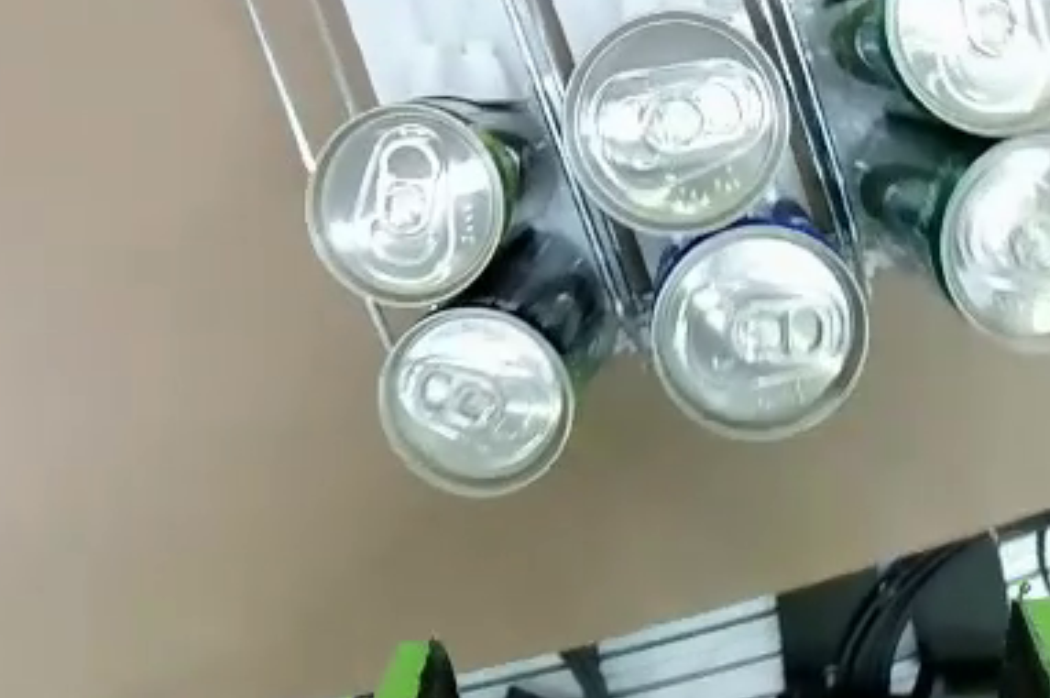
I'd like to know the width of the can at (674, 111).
The can at (674, 111) measures 5.0 cm across.
